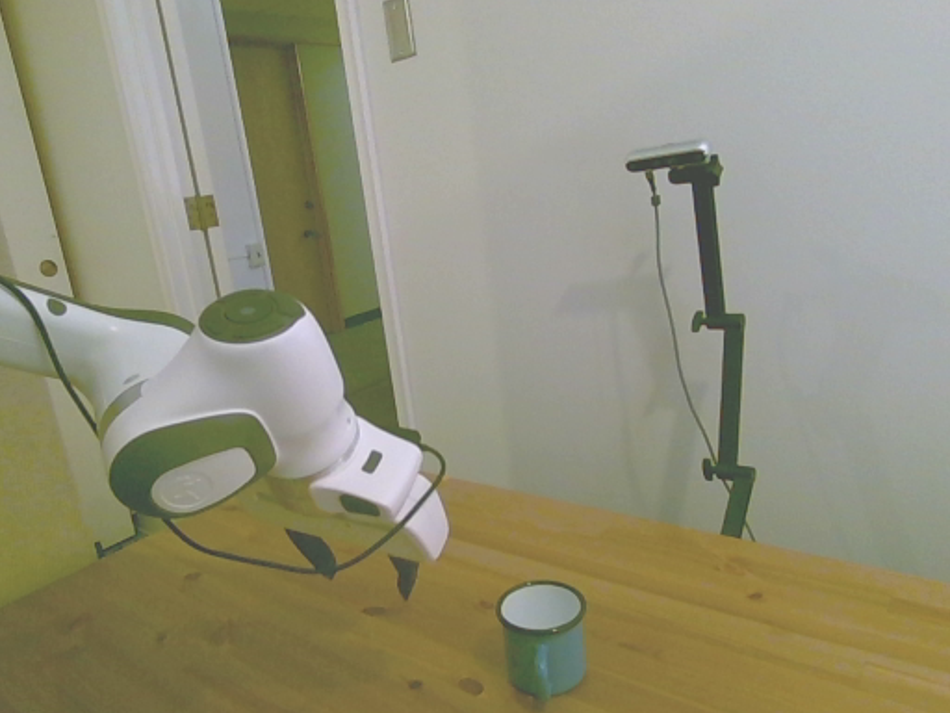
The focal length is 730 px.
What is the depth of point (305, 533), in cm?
68.2
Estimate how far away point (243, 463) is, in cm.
50.0
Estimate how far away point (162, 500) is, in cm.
49.0
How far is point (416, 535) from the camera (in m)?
0.583
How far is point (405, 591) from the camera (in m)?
0.687
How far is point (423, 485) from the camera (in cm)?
59.0
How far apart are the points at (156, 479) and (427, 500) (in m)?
0.211
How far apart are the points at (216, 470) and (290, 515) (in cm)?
17.3
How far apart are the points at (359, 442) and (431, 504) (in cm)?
7.8
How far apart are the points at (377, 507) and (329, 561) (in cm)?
19.6
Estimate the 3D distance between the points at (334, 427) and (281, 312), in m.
0.103
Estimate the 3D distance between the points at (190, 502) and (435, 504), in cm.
19.5
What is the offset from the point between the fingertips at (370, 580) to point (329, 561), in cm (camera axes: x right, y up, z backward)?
-4.0, 1.9, 0.1
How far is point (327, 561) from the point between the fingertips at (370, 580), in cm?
4.6
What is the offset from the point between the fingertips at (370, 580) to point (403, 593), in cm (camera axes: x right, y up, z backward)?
3.5, -0.3, 3.3
